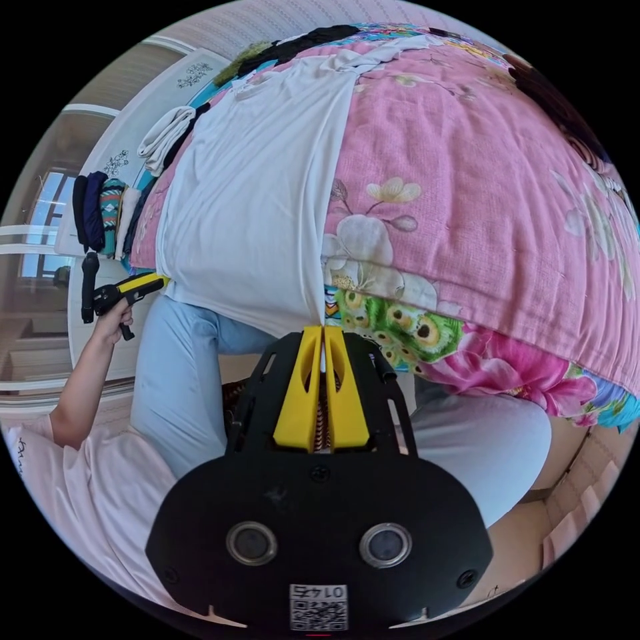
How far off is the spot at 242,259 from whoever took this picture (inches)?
~8.4 inches.

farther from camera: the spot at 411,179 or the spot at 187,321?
The spot at 187,321.

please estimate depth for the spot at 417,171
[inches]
~4.7 inches.

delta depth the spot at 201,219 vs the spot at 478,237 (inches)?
~5.3 inches.

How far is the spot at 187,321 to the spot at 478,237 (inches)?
~20.1 inches.

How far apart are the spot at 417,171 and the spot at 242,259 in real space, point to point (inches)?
~8.4 inches.

